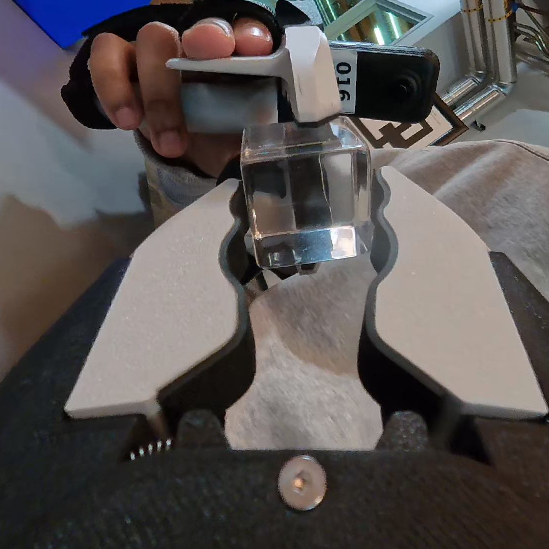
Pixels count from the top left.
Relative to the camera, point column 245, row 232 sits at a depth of 13 cm.
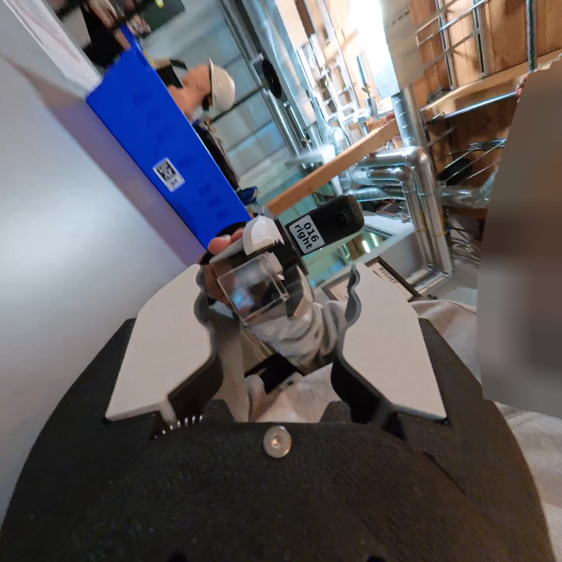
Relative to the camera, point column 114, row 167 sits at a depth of 28 cm.
